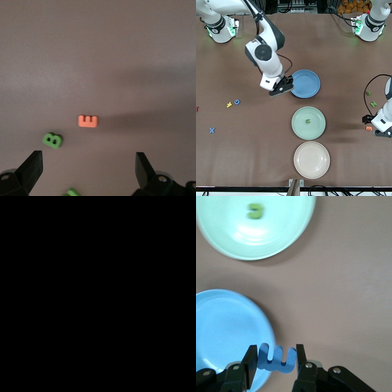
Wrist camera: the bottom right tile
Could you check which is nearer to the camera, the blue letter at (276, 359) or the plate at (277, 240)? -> the blue letter
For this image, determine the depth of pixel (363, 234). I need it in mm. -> 259 mm
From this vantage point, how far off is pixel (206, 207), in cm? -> 26.0 cm
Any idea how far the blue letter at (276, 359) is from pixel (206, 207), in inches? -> 10.7 in
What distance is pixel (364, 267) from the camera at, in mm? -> 262 mm
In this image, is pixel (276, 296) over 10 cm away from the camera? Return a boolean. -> true
